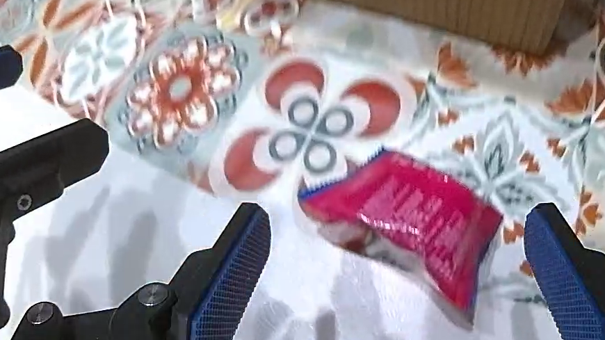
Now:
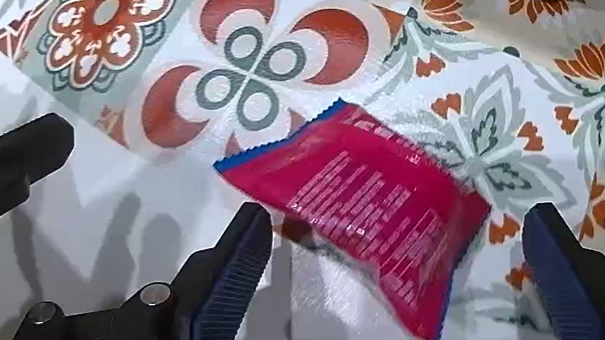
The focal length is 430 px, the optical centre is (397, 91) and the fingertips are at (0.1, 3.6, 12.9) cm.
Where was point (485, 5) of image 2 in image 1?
[486, 67]
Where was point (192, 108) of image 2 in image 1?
[267, 161]
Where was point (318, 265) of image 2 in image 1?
[374, 269]
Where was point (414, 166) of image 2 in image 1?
[444, 184]
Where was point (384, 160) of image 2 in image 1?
[421, 182]
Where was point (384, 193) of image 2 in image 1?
[424, 202]
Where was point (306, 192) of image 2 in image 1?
[368, 207]
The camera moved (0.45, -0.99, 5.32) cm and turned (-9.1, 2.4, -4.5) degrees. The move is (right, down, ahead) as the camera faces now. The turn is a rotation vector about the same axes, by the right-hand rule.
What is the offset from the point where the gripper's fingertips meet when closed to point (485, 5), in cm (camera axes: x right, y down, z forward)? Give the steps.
Same point in image 1: (486, 67)
Lens distortion: small
With the camera's turn undone = (486, 67) rotated by (9.1, -2.4, 4.5) degrees = (473, 4)
Shift in x = 473 − 485 = -12 px
Pixels from centre = 473 − 397 = 76 px
Depth = (focal length × move right − pixels from centre × move ahead) / shift = (430 × 0.45 − 76 × 5.32) / (-12) = (193.5 − 404.32) / (-12) = -210.82 / (-12) = 17.6 cm
Right of the camera ≈ 3.7 cm
Down from the camera ≈ -3.6 cm
Offset = (right, down, depth) − fingertips = (3.7, -3.6, 17.6) − (0.1, 3.6, 12.9) = (3.6, -7.2, 4.7) cm
Would closing now pinch that exact spot? no
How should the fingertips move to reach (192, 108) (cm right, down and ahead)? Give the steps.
Same point in image 1: (267, 161)
Lens distortion: too large to triangulate
Depth ≈ 15.5 cm
Right of the camera ≈ -8.0 cm
Down from the camera ≈ 0.7 cm
Offset = (right, down, depth) − fingertips = (-8.0, 0.7, 15.5) − (0.1, 3.6, 12.9) = (-8.1, -2.9, 2.6) cm
Would closing now pinch that exact spot? no
